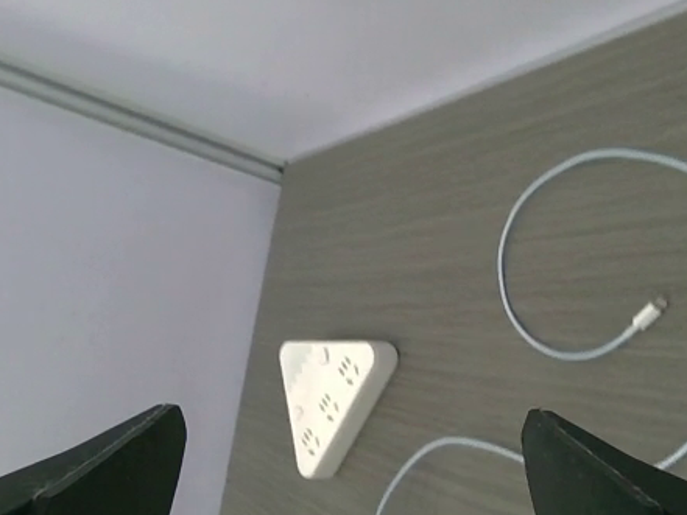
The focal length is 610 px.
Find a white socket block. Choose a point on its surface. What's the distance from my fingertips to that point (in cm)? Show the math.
Where the fingertips would meet: pixel (349, 421), depth: about 14.9 cm
White socket block: pixel (335, 380), depth: about 55.0 cm
Ahead = object depth - fingertip depth = 55.0 - 14.9 = 40.1 cm
Right of the fingertips: about -2.0 cm
Down from the fingertips: about 1.1 cm
Distance = sqrt(ahead^2 + right^2 + down^2) = sqrt(40.1^2 + (-2.0)^2 + 1.1^2) = 40.2 cm
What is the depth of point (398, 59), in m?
0.51
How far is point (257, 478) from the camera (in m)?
0.72
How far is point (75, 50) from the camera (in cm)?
59.7
